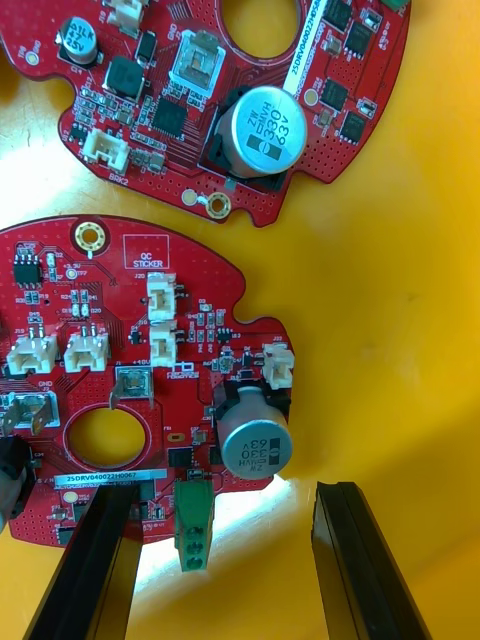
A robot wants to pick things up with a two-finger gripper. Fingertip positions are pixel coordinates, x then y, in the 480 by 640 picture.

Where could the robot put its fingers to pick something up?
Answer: [[165, 405], [331, 392]]

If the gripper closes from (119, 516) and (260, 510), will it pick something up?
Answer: Yes

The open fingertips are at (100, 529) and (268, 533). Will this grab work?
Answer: Yes

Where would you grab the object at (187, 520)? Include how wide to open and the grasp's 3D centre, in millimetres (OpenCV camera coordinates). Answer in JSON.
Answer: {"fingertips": [[132, 512], [248, 517]], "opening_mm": 31, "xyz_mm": [-10, 55, 105]}

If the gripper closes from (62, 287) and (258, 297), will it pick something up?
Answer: Yes

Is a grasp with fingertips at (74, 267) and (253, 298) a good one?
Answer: Yes

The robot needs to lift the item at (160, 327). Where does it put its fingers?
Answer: [[111, 319], [209, 300]]

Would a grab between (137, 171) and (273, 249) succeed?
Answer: No

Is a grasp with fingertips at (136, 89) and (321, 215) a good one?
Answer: Yes

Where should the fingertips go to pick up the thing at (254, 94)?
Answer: [[206, 51], [284, 222]]

